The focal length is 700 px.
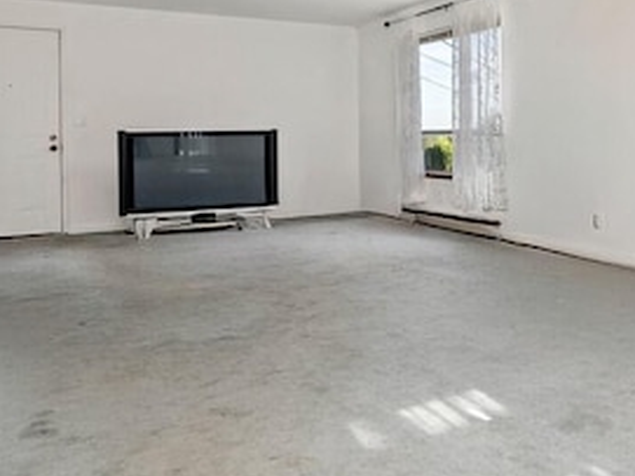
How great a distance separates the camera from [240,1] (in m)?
6.75

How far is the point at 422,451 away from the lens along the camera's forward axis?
2016mm

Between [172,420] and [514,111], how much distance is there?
4078 mm

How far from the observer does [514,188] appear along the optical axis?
5.63 meters

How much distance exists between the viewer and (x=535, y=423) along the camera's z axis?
83.9 inches

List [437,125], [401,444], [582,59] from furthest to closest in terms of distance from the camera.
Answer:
[437,125] → [582,59] → [401,444]

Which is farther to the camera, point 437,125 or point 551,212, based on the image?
point 437,125

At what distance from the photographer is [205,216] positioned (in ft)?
23.9

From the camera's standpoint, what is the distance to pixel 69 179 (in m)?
7.35

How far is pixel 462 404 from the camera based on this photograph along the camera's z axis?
2.33 m

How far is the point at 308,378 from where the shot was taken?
106 inches

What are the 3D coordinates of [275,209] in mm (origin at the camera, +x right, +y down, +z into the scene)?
(-410, -340, 8017)

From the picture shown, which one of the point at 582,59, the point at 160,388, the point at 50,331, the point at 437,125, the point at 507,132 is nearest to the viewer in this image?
the point at 160,388

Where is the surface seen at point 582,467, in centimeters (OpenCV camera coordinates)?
(71, 61, 183)

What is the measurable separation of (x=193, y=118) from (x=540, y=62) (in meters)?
3.87

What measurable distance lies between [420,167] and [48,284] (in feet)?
11.7

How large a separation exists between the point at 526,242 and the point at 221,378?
137 inches

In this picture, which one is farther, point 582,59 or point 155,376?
point 582,59

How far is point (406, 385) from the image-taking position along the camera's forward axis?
2544 mm

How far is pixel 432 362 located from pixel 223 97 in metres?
5.47

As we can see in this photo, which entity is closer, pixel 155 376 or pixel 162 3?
pixel 155 376

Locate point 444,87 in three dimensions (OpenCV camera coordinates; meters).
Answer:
(1.26, -1.48, 6.67)

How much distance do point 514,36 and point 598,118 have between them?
3.96 feet
